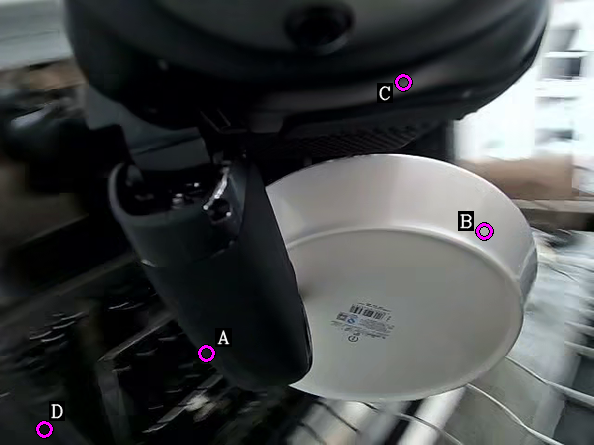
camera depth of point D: 155 mm
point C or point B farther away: Point B
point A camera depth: 75 mm
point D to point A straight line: 163 mm
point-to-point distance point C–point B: 72 mm
